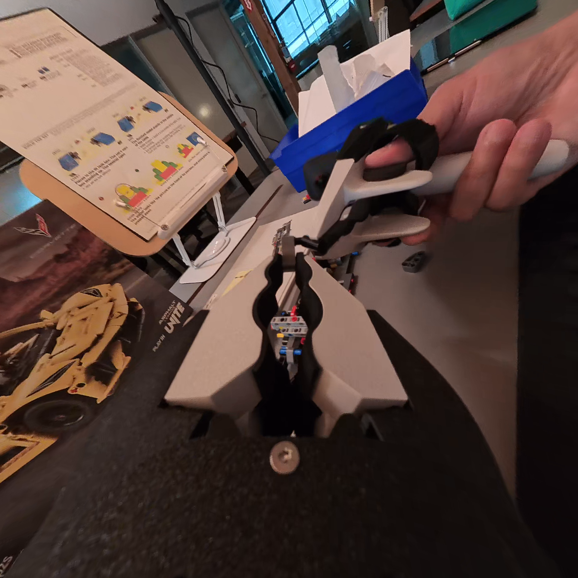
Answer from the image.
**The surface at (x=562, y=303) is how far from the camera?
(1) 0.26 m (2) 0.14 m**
(2) 0.14 m

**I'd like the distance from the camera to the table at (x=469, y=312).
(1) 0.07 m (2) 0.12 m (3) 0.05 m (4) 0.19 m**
(4) 0.19 m

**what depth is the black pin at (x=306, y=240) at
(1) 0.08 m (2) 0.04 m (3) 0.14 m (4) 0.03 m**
(3) 0.14 m

